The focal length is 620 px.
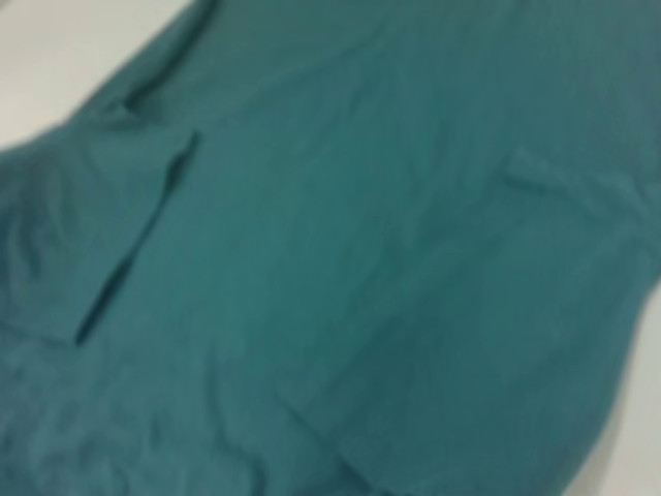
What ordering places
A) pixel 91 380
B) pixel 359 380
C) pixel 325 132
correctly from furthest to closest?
pixel 325 132 > pixel 91 380 > pixel 359 380

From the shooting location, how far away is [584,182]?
33.1 cm

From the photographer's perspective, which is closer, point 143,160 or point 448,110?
point 448,110

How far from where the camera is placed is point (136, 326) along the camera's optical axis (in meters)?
0.37

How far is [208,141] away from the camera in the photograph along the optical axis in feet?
1.53

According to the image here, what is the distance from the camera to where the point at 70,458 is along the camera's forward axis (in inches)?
12.81

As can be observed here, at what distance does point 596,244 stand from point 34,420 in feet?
1.02

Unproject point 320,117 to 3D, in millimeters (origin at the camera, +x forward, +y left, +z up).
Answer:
(443, 12, 95)

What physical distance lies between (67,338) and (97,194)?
128 mm

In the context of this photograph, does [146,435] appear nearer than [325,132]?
Yes

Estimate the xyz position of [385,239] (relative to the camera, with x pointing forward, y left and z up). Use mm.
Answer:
(351, -27, 6)

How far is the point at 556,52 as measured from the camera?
405mm

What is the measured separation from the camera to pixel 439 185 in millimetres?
364

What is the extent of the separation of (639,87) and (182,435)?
0.32 m

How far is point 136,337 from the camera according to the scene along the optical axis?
36.5 centimetres

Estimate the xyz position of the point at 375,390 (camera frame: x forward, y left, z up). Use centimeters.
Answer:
(29.5, -1.8, -6.6)

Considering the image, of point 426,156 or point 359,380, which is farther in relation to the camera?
point 426,156

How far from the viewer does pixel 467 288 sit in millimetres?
315

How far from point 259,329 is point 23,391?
149 mm

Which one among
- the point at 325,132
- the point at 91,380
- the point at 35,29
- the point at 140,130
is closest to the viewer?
the point at 91,380

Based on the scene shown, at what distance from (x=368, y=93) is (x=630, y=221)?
20.6cm

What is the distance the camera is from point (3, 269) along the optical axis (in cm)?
43.7

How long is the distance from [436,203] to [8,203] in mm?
329
